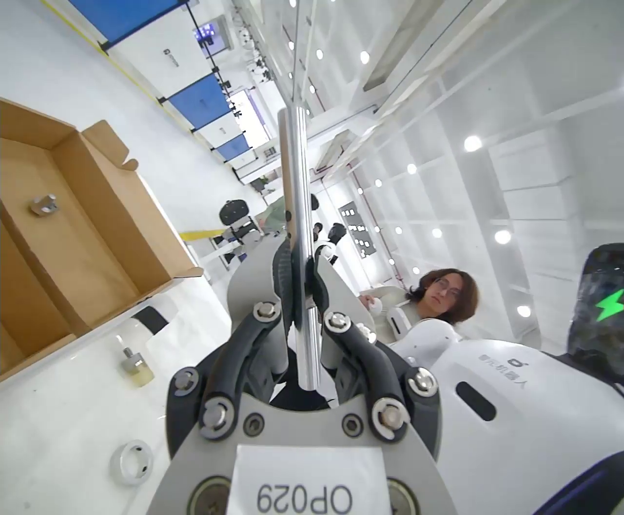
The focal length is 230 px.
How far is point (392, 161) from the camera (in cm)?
546.6
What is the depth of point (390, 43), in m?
3.643
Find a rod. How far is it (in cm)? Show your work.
Position in the image: (293, 138)
Edge pixels: (291, 105), (311, 390)
Apparent span = sqrt((311 - 291)^2 + (390 - 105)^2) = 286 px
Real span: about 15.7 cm
Depth = focal length * real span / apparent span = 230 * 15.7 / 286 = 12.6 cm
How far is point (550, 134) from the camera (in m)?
2.719
